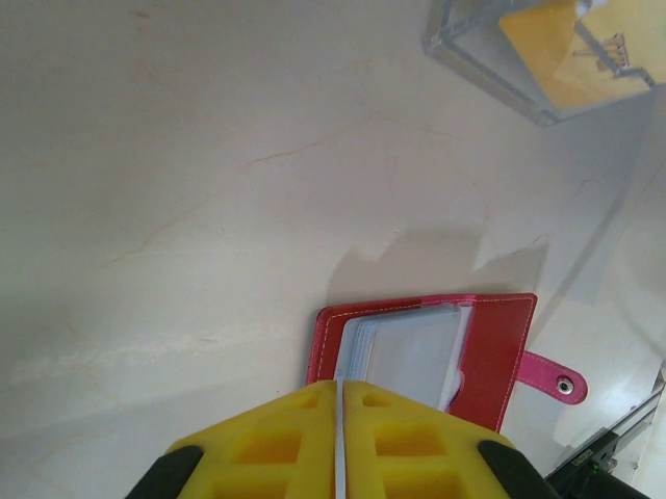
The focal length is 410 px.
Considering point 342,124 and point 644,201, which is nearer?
point 342,124

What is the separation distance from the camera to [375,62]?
5.50 inches

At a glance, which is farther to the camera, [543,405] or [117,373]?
[543,405]

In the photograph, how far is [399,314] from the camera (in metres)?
0.171

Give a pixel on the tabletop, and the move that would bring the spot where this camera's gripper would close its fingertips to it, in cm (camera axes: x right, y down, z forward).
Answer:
(156, 155), offset (-4.8, -5.9, 1.2)

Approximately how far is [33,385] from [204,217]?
6.0 centimetres

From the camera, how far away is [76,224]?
0.099 meters

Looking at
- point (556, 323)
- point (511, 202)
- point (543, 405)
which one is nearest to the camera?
point (511, 202)

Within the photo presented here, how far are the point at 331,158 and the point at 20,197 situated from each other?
87mm

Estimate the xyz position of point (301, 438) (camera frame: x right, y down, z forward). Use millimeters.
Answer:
(-6, 33, 70)

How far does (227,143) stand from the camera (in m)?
0.116

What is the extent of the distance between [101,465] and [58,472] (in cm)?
1.0

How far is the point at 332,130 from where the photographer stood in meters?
0.137

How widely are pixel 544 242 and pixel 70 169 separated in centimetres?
24.7

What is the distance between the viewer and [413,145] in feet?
0.528

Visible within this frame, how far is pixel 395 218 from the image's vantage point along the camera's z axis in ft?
0.544

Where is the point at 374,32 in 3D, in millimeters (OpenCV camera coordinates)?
(14, -72, 136)

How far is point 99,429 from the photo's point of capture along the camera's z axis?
0.115 meters
